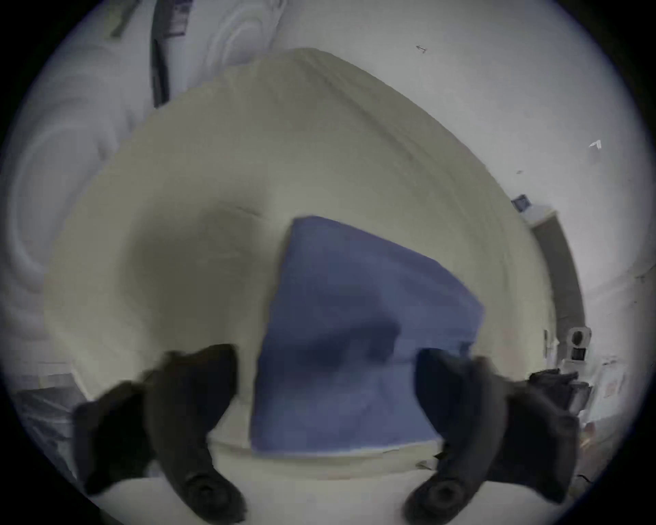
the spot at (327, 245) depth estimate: 180 millimeters
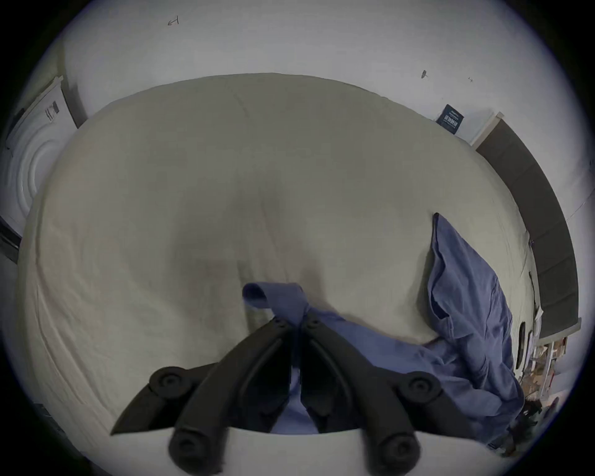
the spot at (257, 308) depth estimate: 125 millimeters
